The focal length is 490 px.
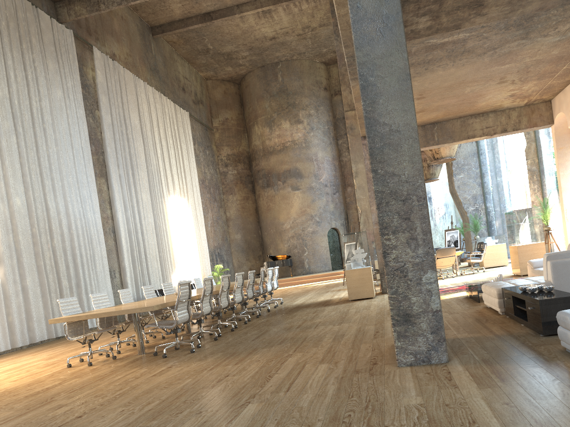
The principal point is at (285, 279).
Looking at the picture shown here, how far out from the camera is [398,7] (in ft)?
13.9

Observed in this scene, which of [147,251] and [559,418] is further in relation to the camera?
[147,251]

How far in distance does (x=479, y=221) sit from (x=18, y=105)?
14.7 m

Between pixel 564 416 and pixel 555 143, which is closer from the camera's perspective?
pixel 564 416

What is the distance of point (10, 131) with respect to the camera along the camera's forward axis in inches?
445

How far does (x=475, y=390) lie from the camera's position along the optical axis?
11.3 feet

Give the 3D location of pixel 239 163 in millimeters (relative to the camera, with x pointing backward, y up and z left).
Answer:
(-27269, 6465, 2560)

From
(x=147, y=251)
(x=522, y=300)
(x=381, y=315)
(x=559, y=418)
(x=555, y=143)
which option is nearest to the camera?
(x=559, y=418)

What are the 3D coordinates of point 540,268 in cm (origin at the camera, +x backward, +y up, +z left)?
(-835, 18, -436)

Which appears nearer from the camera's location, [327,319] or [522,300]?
[522,300]

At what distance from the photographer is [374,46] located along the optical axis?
14.1 ft

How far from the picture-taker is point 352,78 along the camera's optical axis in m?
7.80

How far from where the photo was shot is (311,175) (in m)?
25.7

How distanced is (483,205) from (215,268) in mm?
12546

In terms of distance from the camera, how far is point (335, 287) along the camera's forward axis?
16970 mm

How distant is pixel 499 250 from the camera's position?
1554 cm

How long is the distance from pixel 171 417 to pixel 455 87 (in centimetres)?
803

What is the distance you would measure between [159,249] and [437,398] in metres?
15.8

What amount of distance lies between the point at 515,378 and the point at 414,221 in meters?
1.54

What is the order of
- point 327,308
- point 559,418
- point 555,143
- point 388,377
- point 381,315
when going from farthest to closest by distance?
point 555,143
point 327,308
point 381,315
point 388,377
point 559,418

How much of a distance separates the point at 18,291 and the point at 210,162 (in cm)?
1600

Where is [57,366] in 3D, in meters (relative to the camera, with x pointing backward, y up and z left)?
(-7.49, -1.33, 3.49)

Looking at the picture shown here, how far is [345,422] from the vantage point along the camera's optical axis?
3.15 meters
